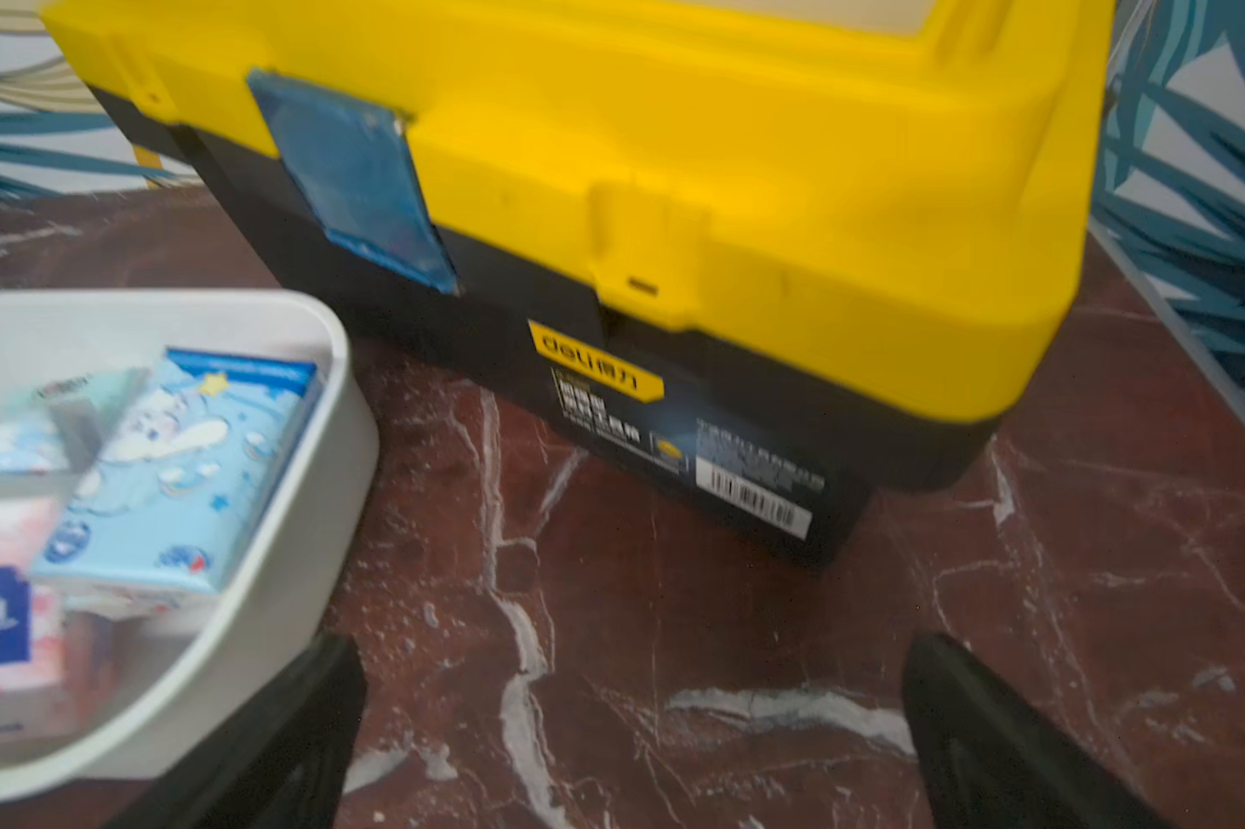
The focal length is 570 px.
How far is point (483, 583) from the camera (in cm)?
22.9
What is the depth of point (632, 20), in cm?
11.6
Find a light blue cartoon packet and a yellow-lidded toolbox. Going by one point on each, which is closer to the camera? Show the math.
Light blue cartoon packet: pixel (169, 501), depth ≈ 17.7 cm
Yellow-lidded toolbox: pixel (652, 122), depth ≈ 11.7 cm
Compare the depths: 11.7 < 17.7
Closer: yellow-lidded toolbox
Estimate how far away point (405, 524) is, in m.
0.25
